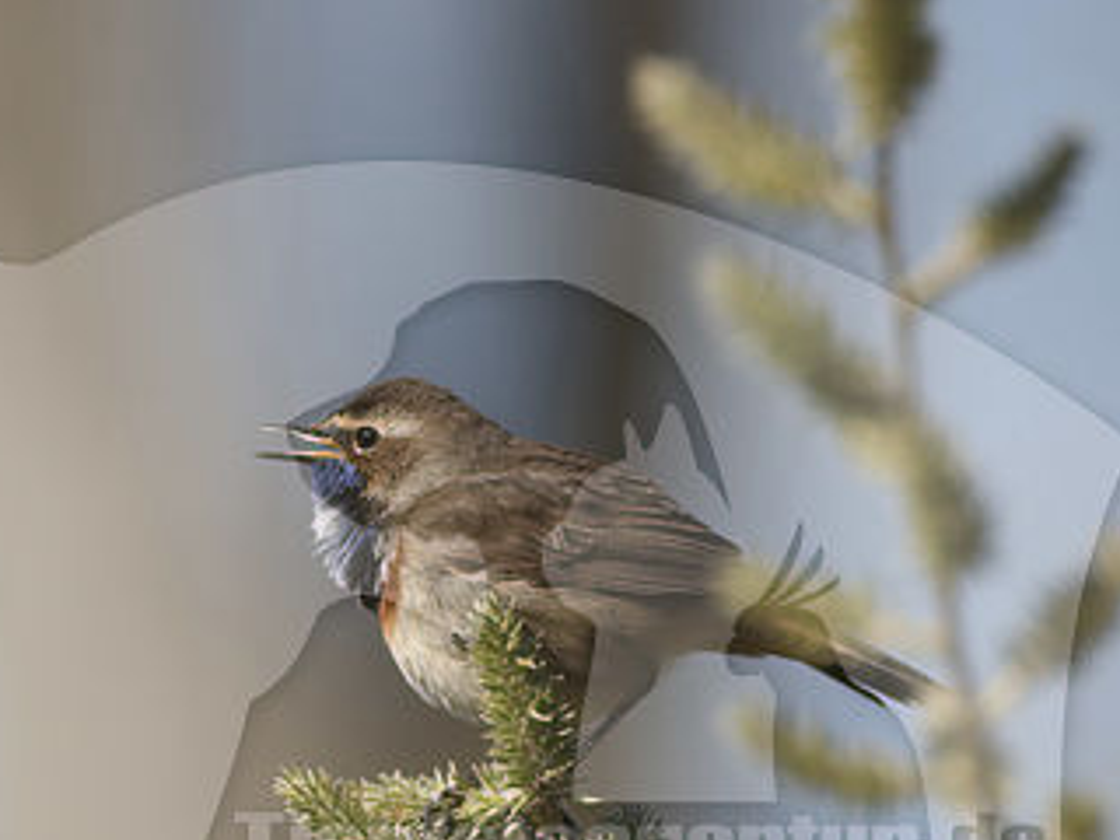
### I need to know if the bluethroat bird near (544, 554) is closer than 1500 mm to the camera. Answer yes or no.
yes

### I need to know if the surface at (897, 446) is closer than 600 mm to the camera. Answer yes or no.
yes

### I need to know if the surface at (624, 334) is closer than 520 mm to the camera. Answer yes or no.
no

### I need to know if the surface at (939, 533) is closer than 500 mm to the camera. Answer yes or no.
yes

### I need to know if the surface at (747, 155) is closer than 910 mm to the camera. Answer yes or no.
yes

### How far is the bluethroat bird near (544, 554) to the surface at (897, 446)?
25.3 cm

